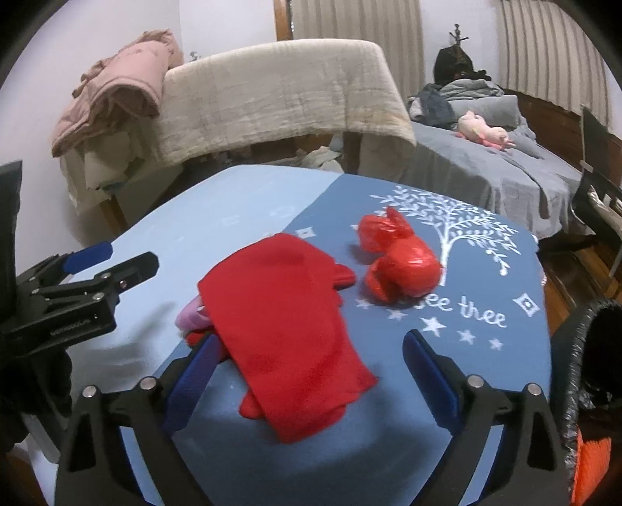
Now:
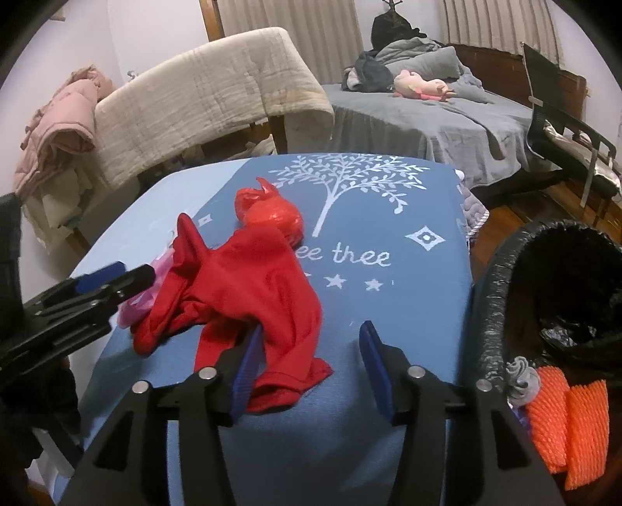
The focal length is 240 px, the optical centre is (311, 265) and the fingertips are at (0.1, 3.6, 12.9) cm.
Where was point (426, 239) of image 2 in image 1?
[527, 306]
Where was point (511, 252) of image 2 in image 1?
[583, 327]
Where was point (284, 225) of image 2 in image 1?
[431, 272]
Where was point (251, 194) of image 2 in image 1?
[387, 225]
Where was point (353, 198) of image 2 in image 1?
[463, 249]
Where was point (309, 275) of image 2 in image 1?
[443, 327]
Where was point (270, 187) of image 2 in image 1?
[405, 222]
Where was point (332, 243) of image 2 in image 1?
[457, 296]
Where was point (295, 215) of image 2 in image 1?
[436, 263]
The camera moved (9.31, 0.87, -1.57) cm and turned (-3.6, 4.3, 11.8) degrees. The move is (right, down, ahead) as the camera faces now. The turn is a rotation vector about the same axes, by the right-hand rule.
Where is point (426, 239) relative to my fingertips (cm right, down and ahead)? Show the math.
In image 1: (527, 306)
Lens distortion: too large to triangulate
Depth: about 18.0 cm
Right of the camera: about 9.5 cm
Down from the camera: about -2.1 cm
Offset = (right, down, depth) - fingertips = (9.5, -2.1, 18.0) - (0.1, 3.6, 12.9) = (9.4, -5.7, 5.1) cm
If I closed now, would that point be between the fingertips? no
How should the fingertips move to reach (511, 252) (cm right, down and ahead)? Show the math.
In image 1: (583, 327)
Lens distortion: too large to triangulate
Depth: about 13.4 cm
Right of the camera: about 15.2 cm
Down from the camera: about -1.0 cm
Offset = (right, down, depth) - fingertips = (15.2, -1.0, 13.4) - (0.1, 3.6, 12.9) = (15.1, -4.6, 0.5) cm
If I closed now, would that point be between the fingertips? no
